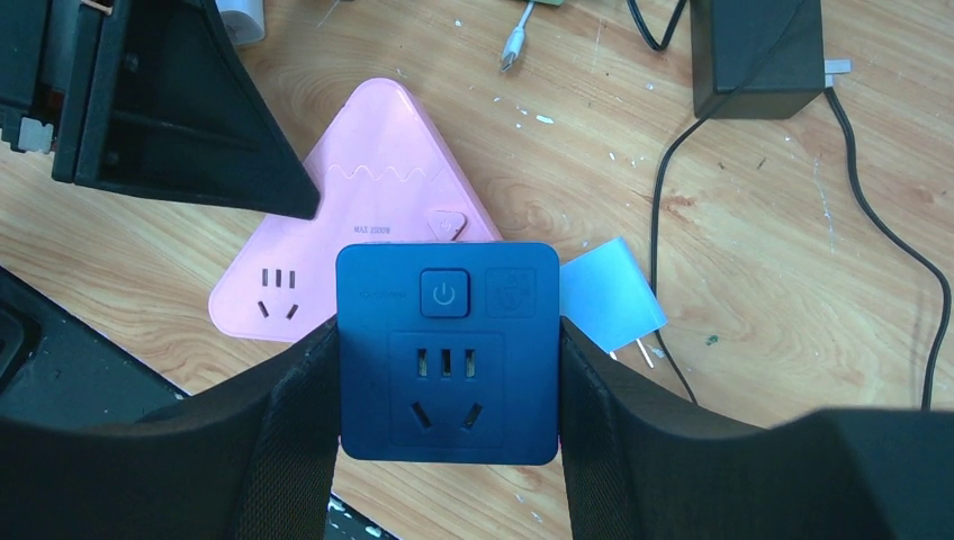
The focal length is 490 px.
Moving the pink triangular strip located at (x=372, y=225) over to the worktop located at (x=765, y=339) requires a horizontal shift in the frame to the right.
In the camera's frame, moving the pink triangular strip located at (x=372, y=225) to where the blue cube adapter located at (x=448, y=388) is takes 36 mm to the right, 49 mm down and 82 mm back.
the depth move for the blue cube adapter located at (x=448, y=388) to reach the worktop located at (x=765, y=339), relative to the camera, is farther
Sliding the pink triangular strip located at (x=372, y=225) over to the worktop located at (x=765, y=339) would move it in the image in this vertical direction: down.
